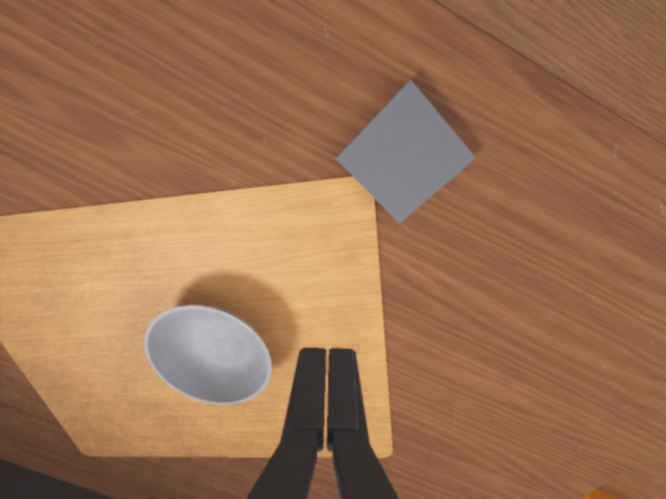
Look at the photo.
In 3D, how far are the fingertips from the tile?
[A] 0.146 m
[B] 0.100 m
A
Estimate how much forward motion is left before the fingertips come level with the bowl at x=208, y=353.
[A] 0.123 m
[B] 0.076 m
A
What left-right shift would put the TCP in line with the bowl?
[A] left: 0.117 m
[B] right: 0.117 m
A
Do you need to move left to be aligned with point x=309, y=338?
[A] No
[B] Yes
B
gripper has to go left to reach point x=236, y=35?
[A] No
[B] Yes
B
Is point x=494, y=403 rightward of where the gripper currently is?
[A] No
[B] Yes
B
